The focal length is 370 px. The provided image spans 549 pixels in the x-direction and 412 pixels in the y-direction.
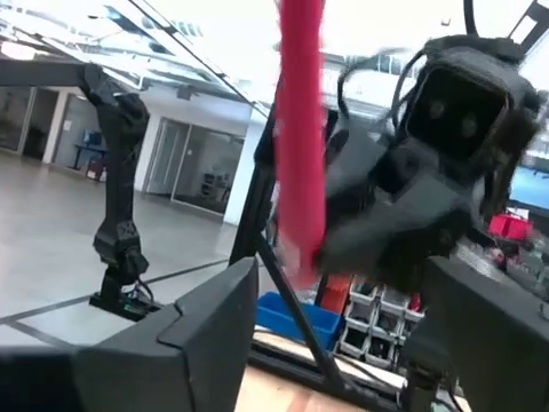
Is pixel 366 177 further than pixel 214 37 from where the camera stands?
No

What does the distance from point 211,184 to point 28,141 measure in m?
2.84

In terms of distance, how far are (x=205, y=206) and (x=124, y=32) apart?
2.59 meters

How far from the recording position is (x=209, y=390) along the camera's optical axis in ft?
0.23

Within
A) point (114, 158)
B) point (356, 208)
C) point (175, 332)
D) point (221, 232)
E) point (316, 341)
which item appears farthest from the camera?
point (221, 232)

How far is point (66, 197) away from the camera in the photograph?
18.151 feet

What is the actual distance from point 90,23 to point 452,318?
5.77 metres

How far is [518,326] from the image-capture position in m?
0.06

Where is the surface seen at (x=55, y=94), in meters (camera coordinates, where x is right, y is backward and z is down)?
(-3.277, -5.798, -1.676)

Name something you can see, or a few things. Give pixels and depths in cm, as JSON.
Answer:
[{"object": "red spoon", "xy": [302, 149], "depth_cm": 11.1}]

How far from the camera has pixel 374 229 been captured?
0.452 ft

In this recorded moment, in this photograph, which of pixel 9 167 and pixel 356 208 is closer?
pixel 356 208

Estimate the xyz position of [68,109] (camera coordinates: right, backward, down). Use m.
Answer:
(-3.146, -5.894, -1.480)

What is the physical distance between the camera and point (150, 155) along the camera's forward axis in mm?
5829

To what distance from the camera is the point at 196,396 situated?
0.06 meters

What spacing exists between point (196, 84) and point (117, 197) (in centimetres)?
523.9

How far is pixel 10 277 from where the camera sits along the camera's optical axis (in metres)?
2.73

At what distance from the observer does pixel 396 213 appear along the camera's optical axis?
0.496 ft
